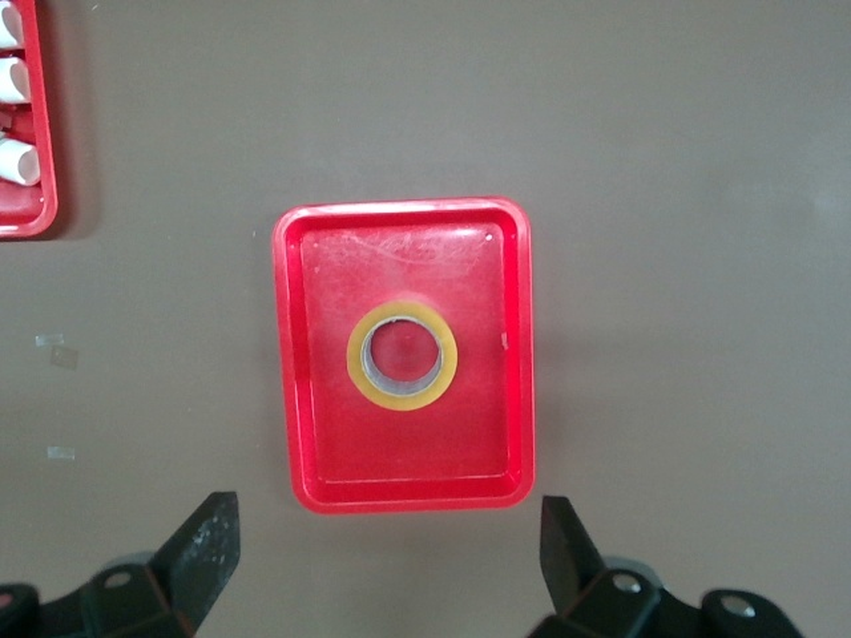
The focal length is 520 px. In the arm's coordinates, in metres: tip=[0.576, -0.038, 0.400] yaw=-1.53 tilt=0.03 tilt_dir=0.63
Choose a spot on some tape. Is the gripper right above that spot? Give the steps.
Tape: pixel (388, 392)
Spot straight below the gripper: (422, 341)
Offset right in the image ~ -0.034 m
Offset up in the image ~ -0.045 m
Image right, in the arm's axes = (cos(yaw), sin(yaw)) = (cos(-1.53), sin(-1.53)) = (0.041, -0.999)
Image up, in the arm's axes = (-sin(yaw), cos(yaw)) = (0.999, 0.041)
Move = offset right * image right + offset up * image up = -0.034 * (0.041, -0.999) + (-0.045) * (0.999, 0.041) = (-0.046, 0.032) m
Goal = tip + move = (0.576, -0.038) + (-0.046, 0.032) = (0.530, -0.006) m
Distance to move = sqrt((-0.046)**2 + 0.032**2) = 0.056 m
Lined up (within 0.02 m)? 0.056 >= 0.02, so no
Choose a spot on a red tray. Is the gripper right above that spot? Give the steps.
Red tray: pixel (415, 271)
Spot straight below the gripper: (422, 341)
Offset right in the image ~ -0.006 m
Offset up in the image ~ 0.077 m
Image right, in the arm's axes = (cos(yaw), sin(yaw)) = (cos(-1.53), sin(-1.53)) = (0.041, -0.999)
Image up, in the arm's axes = (-sin(yaw), cos(yaw)) = (0.999, 0.041)
Move = offset right * image right + offset up * image up = -0.006 * (0.041, -0.999) + 0.077 * (0.999, 0.041) = (0.077, 0.009) m
Goal = tip + move = (0.576, -0.038) + (0.077, 0.009) = (0.653, -0.029) m
Distance to move = sqrt(0.077**2 + 0.009**2) = 0.078 m
Lined up (within 0.02 m)? 0.078 >= 0.02, so no
